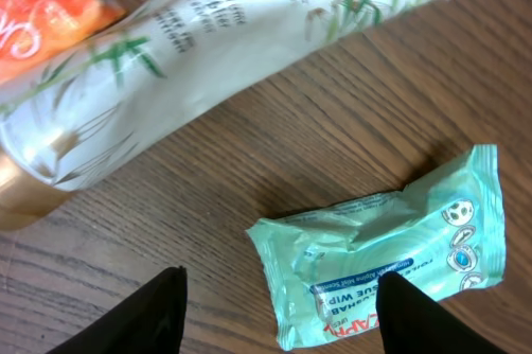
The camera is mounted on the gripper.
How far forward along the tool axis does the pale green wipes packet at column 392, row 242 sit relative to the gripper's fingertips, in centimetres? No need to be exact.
6
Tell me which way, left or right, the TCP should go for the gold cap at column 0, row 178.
left
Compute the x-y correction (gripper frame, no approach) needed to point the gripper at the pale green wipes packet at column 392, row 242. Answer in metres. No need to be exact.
0.05 right, 0.03 down
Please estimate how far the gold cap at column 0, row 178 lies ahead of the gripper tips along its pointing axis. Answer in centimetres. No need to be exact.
3
